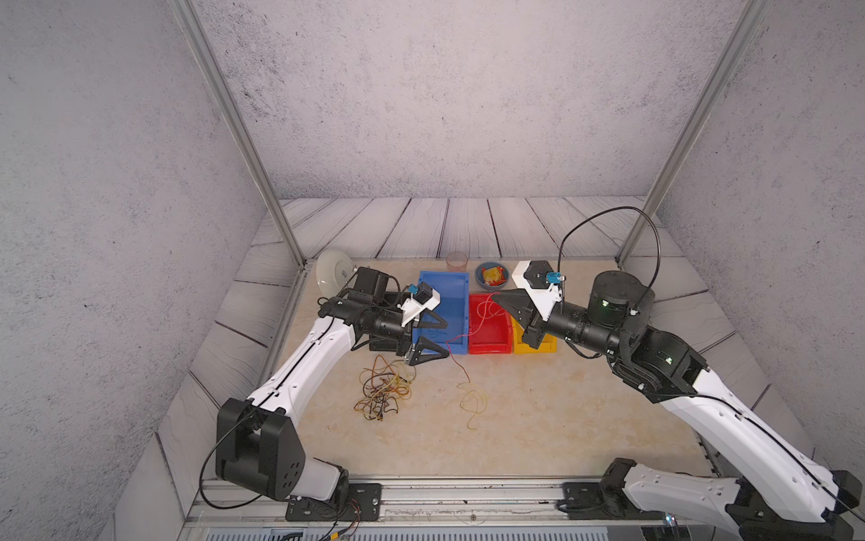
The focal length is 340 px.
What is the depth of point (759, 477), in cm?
39.8
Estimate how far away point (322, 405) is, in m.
0.894
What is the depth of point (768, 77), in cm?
70.3
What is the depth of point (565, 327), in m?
0.496
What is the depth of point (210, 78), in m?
0.792
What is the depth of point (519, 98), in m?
0.865
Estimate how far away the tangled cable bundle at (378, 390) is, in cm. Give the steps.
Actual size ~ 14.7 cm
Edges: (360, 372), (397, 409)
Size in the image = sqrt((397 - 360)**2 + (409 - 372)**2) = 52 px
Distance from the camera = focal length * actual size / size in the image = 340 * 14.7 / 52 = 96.1 cm
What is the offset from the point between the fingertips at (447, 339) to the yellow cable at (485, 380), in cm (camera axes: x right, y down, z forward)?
10.9, 15.1, 23.5
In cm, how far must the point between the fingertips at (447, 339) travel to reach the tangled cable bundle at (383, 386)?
29.7
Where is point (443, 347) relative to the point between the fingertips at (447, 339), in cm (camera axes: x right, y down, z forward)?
-0.8, 1.0, -3.5
